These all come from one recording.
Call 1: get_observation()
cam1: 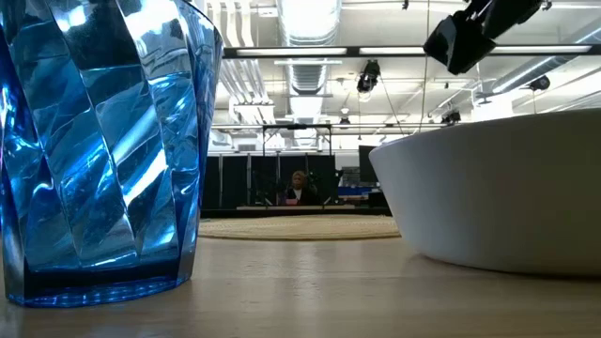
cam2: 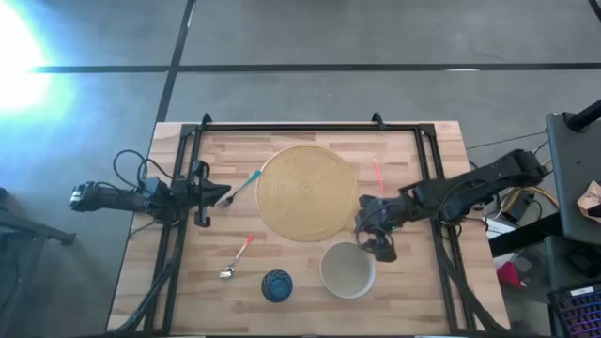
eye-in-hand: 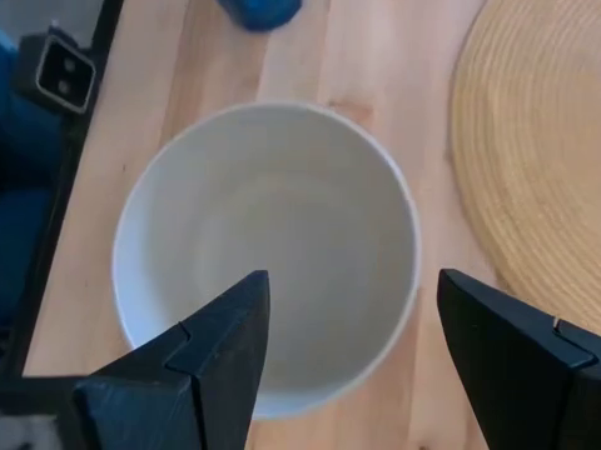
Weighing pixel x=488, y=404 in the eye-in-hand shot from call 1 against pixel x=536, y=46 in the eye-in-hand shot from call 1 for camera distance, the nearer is pixel x=488, y=404 in the eye-in-hand shot from call 1.
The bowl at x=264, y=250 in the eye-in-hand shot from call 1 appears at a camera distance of 28.1 centimetres.
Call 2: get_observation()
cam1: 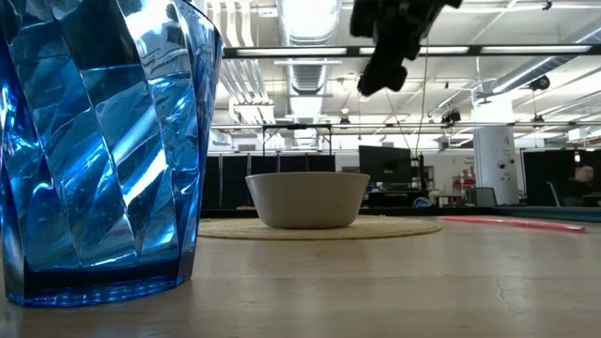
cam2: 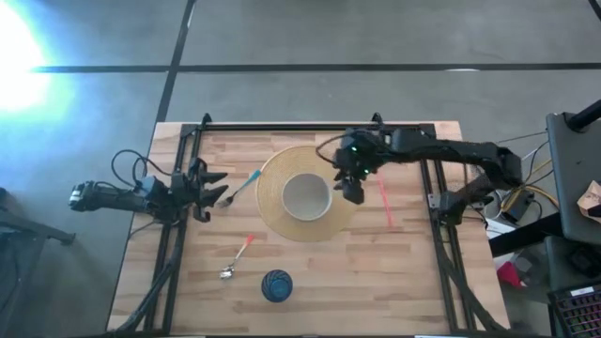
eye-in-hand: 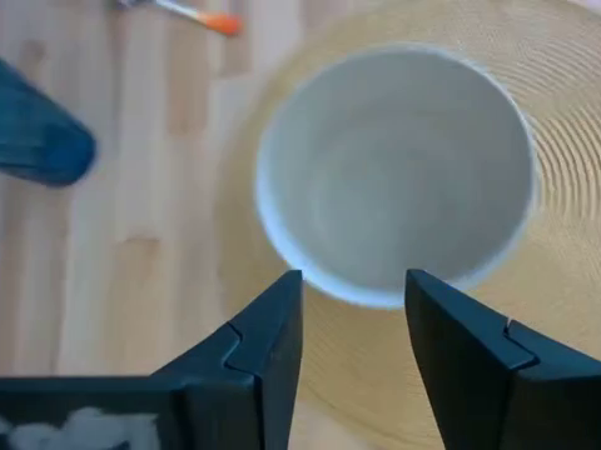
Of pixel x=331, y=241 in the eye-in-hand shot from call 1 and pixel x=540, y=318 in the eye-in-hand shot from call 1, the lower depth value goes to pixel x=540, y=318 in the eye-in-hand shot from call 1.
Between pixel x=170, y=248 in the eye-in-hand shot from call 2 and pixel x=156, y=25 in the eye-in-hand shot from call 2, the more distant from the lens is pixel x=156, y=25 in the eye-in-hand shot from call 2.
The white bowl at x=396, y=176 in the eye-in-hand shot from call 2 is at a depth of 30.5 centimetres.
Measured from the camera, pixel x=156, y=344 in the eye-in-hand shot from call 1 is 6.8 centimetres away.
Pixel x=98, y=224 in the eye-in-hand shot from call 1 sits 31.7 centimetres from the camera.
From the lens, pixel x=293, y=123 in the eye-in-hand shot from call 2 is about 28.0 centimetres away.
